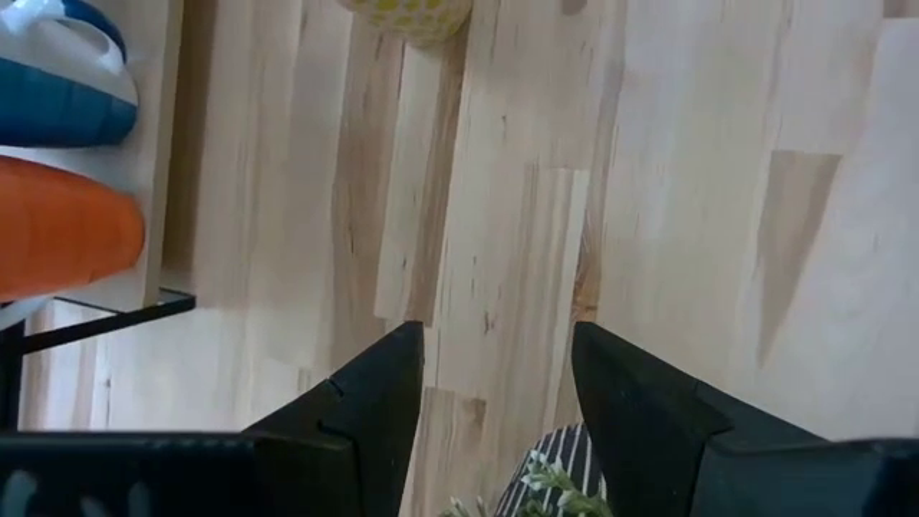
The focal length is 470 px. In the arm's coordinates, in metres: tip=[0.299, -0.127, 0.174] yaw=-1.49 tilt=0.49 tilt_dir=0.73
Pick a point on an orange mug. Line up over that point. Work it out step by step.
Orange mug: pixel (72, 223)
Where the gripper would land: (571, 303)
Error right in the image ≈ -0.282 m
Error up in the image ≈ 0.049 m
Image right, in the arm's axes = (cos(yaw), sin(yaw)) = (cos(-1.49), sin(-1.49)) = (0.081, -0.997)
Image up, in the arm's axes = (-sin(yaw), cos(yaw)) = (0.997, 0.081)
Move = error right × image right + error up × image up = -0.282 × (0.081, -0.997) + 0.049 × (0.997, 0.081) = (0.026, 0.285) m
Target = tip + move = (0.299, -0.127) + (0.026, 0.285) = (0.325, 0.158) m
Distance to move = √(0.026² + 0.285²) = 0.286 m
Lined up to begin with (within 0.02 m)? 0.286 ≥ 0.02, so no
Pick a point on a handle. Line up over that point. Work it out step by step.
Handle: pixel (23, 308)
Where the gripper would land: (571, 303)
Error right in the image ≈ -0.343 m
Error up in the image ≈ -0.003 m
Image right, in the arm's axes = (cos(yaw), sin(yaw)) = (cos(-1.49), sin(-1.49)) = (0.081, -0.997)
Image up, in the arm's axes = (-sin(yaw), cos(yaw)) = (0.997, 0.081)
Move = error right × image right + error up × image up = -0.343 × (0.081, -0.997) + (-0.003) × (0.997, 0.081) = (-0.031, 0.342) m
Target = tip + move = (0.299, -0.127) + (-0.031, 0.342) = (0.268, 0.215) m
Distance to move = √((-0.031)² + 0.342²) = 0.343 m
Lined up to begin with (within 0.02 m)? 0.343 ≥ 0.02, so no
